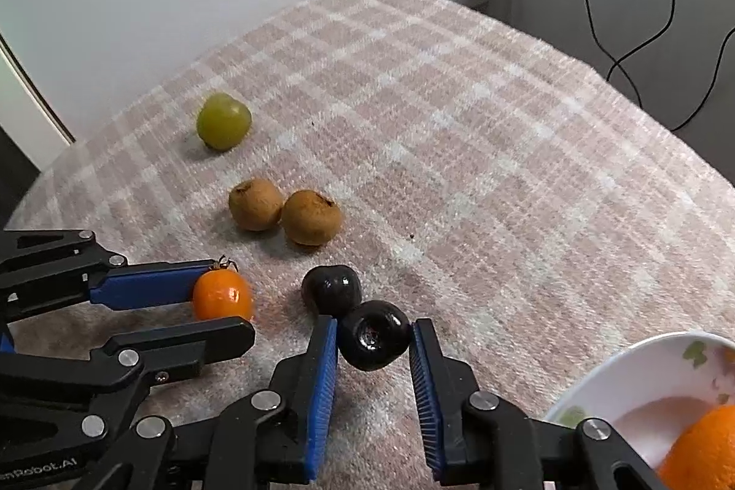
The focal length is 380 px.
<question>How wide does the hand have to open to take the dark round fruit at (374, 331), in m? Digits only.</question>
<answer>0.02</answer>
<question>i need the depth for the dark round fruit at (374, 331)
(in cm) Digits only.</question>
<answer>12</answer>
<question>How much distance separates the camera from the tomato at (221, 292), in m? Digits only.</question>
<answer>0.14</answer>
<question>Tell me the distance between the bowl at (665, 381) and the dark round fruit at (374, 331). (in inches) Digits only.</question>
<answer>5</answer>
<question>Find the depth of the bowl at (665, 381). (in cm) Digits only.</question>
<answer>11</answer>
